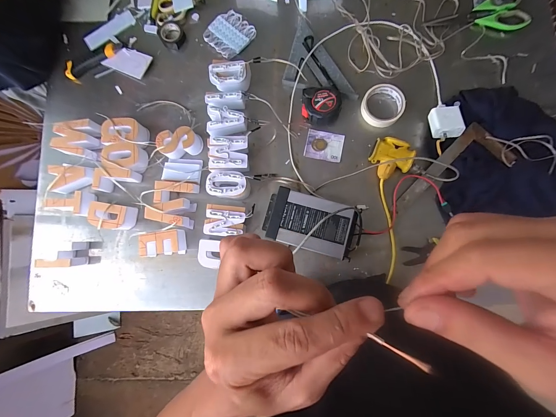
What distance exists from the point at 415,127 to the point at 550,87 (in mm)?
329

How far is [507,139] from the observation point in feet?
1.80

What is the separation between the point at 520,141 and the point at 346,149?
13.55 inches

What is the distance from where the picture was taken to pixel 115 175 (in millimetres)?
585

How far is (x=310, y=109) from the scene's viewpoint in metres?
0.59

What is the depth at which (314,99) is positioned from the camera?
0.59 metres

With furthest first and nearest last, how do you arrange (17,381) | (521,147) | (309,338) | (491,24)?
(17,381) → (491,24) → (521,147) → (309,338)

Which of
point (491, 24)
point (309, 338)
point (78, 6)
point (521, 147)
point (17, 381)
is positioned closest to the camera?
point (309, 338)

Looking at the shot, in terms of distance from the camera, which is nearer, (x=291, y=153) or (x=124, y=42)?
(x=291, y=153)

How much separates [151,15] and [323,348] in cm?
85.9

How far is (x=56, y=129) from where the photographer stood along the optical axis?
60.9 centimetres

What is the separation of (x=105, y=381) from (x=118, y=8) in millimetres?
1622

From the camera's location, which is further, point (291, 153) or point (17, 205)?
point (17, 205)

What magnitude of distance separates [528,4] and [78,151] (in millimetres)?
1104

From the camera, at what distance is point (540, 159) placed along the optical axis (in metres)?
0.54

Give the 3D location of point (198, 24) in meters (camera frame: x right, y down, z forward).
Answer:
(-0.202, -0.469, 0.677)

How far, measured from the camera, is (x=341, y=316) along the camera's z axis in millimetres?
131

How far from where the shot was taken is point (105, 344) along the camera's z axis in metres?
1.33

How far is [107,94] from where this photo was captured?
665mm

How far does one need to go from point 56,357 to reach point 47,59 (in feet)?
4.08

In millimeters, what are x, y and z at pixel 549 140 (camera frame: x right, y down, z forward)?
(549, -137, 540)

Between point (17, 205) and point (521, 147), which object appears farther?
point (17, 205)

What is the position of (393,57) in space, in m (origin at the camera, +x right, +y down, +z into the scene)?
(0.272, -0.355, 0.624)
